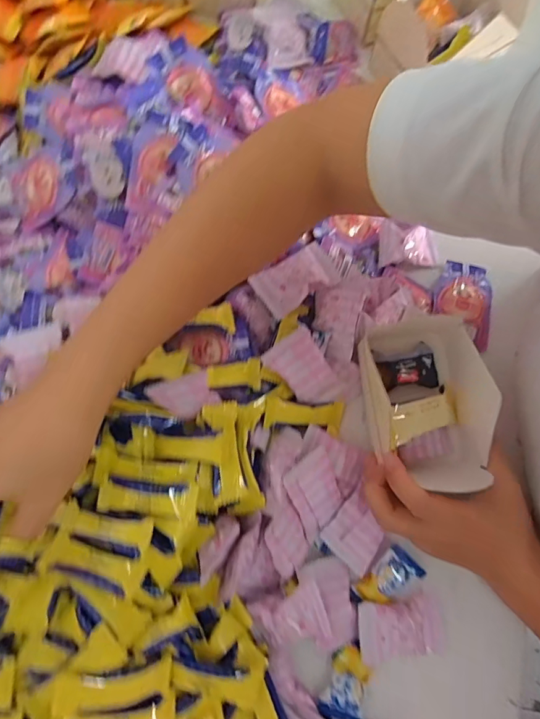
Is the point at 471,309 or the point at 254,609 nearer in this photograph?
the point at 254,609

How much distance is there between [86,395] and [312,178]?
0.580 ft

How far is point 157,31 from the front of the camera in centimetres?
41.6

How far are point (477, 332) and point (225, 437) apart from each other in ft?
0.759

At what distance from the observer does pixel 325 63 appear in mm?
433

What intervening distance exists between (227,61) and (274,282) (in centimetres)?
23.2

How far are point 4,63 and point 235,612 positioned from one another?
20.29 inches

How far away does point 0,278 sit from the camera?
36.8cm

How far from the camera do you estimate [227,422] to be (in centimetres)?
32.5

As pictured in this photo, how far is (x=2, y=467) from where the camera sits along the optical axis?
232mm

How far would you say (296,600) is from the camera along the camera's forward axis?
308mm

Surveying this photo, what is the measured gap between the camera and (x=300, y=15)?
0.425 metres

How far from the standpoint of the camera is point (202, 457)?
31.4cm

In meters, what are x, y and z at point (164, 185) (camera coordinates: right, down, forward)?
(-0.080, -0.133, 0.340)

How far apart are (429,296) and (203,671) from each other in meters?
0.333

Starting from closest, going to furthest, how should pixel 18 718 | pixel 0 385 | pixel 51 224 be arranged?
pixel 18 718 < pixel 0 385 < pixel 51 224

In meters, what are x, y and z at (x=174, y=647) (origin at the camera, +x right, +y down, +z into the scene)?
(-0.064, 0.195, 0.297)

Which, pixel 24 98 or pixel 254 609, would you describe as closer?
pixel 254 609

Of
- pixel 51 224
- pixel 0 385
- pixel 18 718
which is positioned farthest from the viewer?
pixel 51 224

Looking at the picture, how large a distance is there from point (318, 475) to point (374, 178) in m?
0.208

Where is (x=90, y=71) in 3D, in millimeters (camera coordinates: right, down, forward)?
(-161, -258, 401)

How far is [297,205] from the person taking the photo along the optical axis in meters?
0.260

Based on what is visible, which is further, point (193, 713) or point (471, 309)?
point (471, 309)
